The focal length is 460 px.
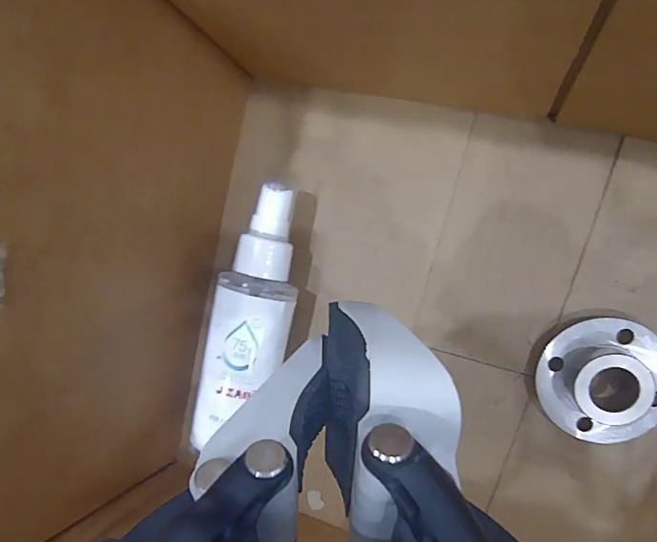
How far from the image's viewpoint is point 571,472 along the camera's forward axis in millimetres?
198

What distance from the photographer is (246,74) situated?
23.7 centimetres

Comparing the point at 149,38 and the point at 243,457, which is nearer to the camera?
the point at 243,457

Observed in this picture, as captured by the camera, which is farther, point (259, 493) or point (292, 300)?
point (292, 300)

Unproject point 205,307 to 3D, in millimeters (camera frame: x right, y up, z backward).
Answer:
(-69, -21, -252)

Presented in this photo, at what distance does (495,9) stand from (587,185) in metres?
0.098

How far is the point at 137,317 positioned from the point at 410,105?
157 millimetres

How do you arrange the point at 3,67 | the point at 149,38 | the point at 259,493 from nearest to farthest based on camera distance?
1. the point at 259,493
2. the point at 3,67
3. the point at 149,38

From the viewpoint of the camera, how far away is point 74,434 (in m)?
0.178

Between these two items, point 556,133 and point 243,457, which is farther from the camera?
point 556,133

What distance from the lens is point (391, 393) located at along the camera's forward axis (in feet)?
0.309

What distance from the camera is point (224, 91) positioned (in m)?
0.225

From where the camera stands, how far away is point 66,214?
0.156 metres

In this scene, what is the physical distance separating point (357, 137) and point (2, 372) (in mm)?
175

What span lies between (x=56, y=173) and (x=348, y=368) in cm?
11.5

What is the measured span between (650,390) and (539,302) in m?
0.057

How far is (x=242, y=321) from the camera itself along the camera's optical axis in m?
0.206

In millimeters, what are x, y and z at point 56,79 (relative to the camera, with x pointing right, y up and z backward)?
(-82, 57, -144)

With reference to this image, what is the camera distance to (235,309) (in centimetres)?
20.6

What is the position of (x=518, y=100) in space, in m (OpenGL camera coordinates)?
(0.075, 0.067, -0.189)

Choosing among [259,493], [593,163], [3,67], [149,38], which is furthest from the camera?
[593,163]

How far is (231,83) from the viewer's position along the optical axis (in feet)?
0.745

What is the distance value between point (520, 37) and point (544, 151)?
0.237ft
